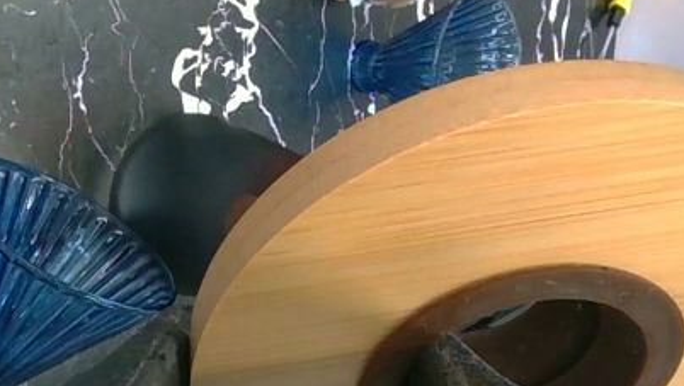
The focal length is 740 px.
(1) What's nearer the camera in this picture, point (x=92, y=196) or point (x=329, y=157)?
A) point (x=92, y=196)
B) point (x=329, y=157)
Solution: B
(2) Estimate the distance from the camera to point (x=433, y=177).
A) 10.2 centimeters
B) 17.6 centimeters
C) 5.9 centimeters
Solution: A
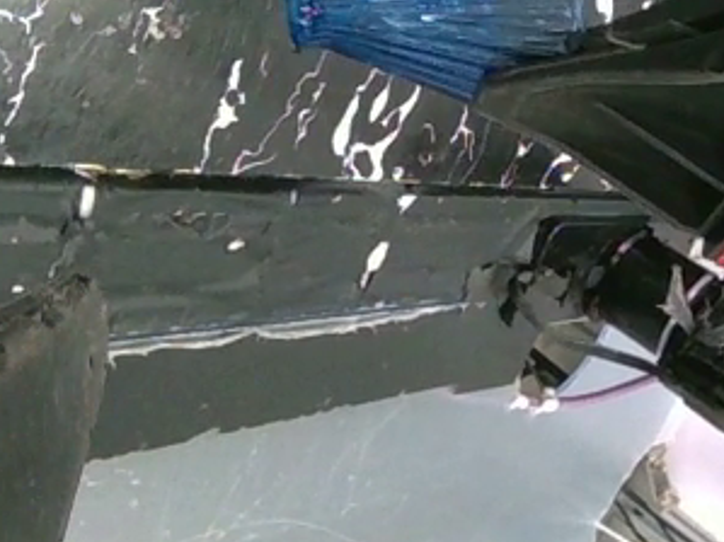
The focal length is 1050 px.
(3) What's nearer the camera in this picture, point (x=703, y=52) or point (x=253, y=8)?
A) point (x=253, y=8)
B) point (x=703, y=52)
Solution: B
(4) Estimate the distance from the camera to point (x=570, y=279).
A) 35.4 centimeters
B) 20.2 centimeters
C) 62.2 centimeters
D) 109.1 centimeters
Solution: C
